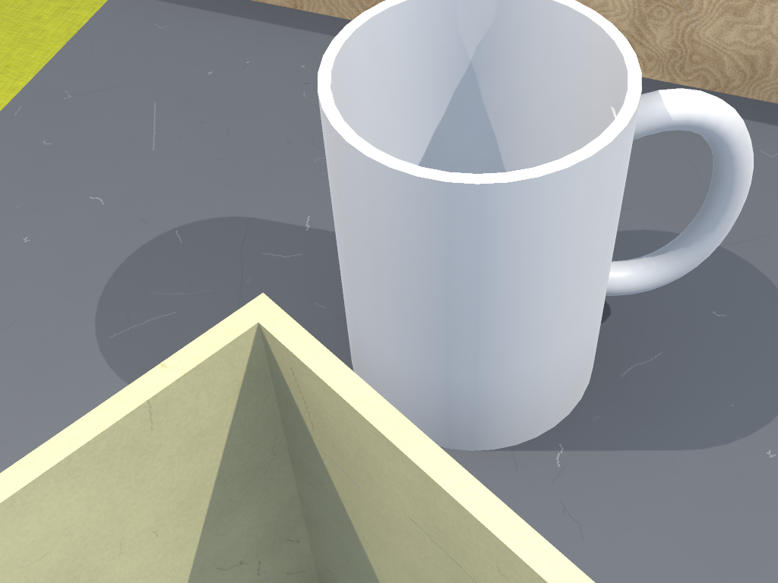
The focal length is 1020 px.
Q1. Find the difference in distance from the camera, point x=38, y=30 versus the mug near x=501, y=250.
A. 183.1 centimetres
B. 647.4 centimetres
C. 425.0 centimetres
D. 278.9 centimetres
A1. A

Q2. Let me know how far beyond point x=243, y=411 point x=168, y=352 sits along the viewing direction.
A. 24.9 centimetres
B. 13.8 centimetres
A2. B

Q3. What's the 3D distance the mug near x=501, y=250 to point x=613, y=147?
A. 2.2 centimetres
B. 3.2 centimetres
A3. B

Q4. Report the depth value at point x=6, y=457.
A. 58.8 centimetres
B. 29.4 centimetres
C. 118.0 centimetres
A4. B

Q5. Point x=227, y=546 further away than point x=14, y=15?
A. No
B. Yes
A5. A

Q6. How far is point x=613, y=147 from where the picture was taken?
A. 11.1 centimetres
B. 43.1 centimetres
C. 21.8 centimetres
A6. C

